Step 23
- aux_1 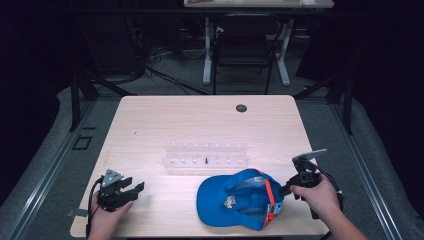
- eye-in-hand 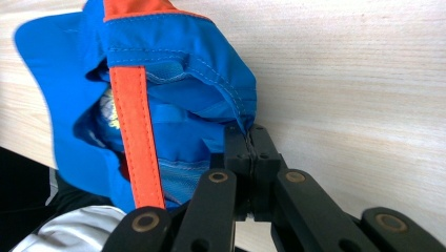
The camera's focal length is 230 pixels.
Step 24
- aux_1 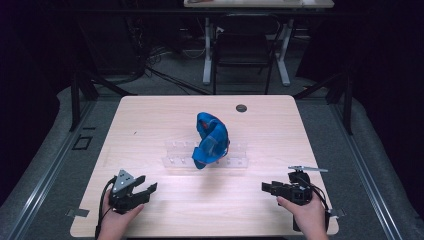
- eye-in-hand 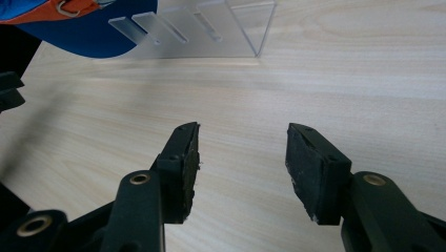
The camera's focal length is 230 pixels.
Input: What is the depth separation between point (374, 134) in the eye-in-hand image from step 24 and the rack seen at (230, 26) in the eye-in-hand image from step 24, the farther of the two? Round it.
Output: Approximately 0.03m
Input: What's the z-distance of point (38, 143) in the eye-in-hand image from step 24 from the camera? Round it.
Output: Approximately 0.35m
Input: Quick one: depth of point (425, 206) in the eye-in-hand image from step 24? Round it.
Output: Approximately 0.12m
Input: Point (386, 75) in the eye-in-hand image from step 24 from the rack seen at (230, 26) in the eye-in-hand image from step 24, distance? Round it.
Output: Approximately 0.11m
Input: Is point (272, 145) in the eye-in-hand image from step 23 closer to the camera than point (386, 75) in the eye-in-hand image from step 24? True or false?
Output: True
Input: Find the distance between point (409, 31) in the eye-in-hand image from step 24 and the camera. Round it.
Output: Approximately 0.16m
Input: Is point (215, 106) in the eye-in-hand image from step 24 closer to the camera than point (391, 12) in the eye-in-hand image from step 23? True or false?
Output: False
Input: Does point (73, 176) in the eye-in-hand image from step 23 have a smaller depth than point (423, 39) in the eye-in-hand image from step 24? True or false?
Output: False
